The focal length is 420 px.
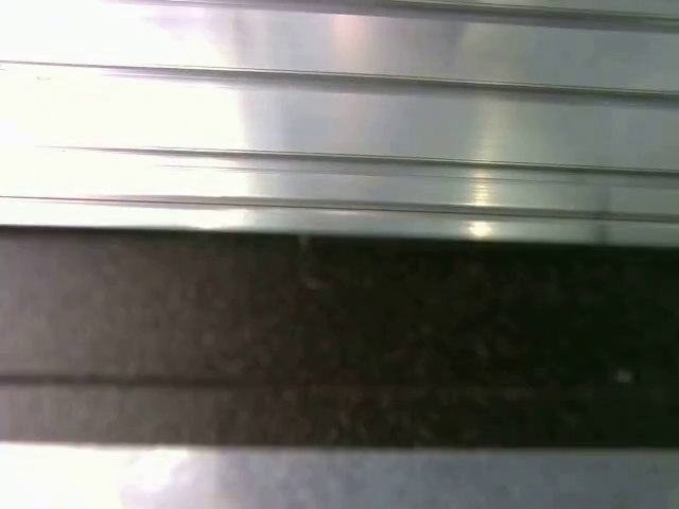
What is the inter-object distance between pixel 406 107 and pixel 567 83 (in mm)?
81

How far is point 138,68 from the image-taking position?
0.645 feet

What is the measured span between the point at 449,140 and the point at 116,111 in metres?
0.159

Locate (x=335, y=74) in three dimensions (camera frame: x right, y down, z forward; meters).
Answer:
(-0.002, -0.088, 0.200)

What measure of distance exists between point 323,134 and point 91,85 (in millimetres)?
112

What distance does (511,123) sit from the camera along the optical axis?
0.203m

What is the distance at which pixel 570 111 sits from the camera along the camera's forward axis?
0.204 metres

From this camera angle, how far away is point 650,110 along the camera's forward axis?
0.671ft

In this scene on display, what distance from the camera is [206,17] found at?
0.643ft

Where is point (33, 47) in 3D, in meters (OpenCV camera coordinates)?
(-0.144, -0.100, 0.195)

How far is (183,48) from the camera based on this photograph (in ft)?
0.642

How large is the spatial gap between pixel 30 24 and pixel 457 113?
0.206 meters

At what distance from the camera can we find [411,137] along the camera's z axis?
0.660ft

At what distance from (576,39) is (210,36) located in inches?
6.99

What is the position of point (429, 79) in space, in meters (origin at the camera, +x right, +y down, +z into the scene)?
(0.043, -0.087, 0.201)

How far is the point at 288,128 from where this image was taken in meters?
0.198

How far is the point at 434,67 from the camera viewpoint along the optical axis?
0.661ft

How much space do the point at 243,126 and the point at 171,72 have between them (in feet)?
0.139
